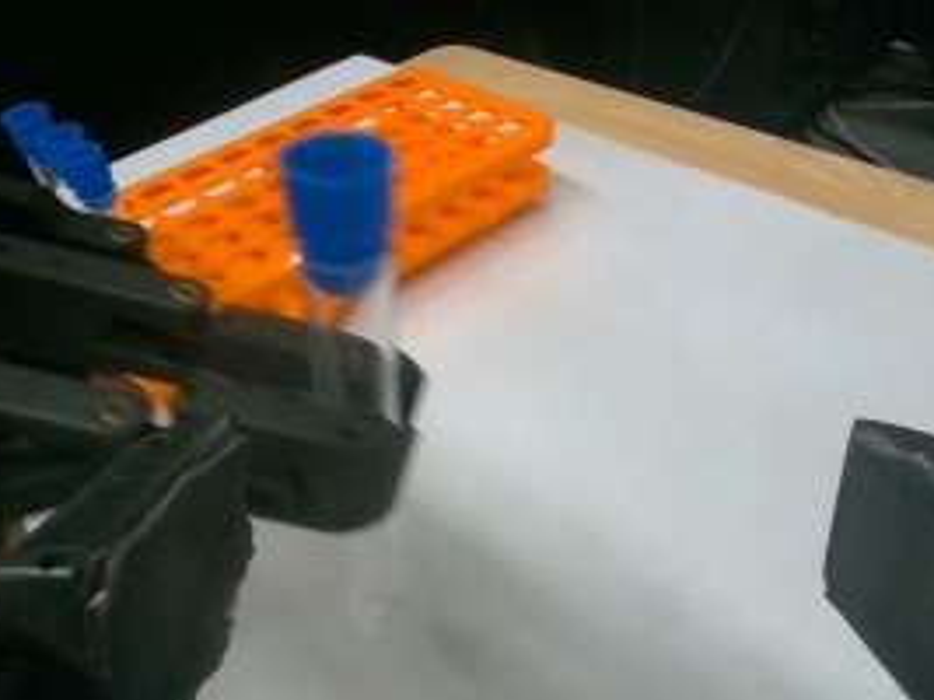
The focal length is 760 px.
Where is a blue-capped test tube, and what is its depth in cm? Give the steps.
Position in the image: (334, 162)
Edge pixels: (305, 279), (393, 277)
Span in pixels = √((393 - 305)² + (279 - 277)²) = 88 px
Physical span ≈ 1.3 cm
Depth = focal length · physical span / span in pixels = 760 · 1.3 / 88 = 11.2 cm
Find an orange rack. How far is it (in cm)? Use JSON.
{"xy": [470, 138], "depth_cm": 38.7}
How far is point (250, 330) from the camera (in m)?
0.14
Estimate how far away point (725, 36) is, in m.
1.40
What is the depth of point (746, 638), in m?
0.24
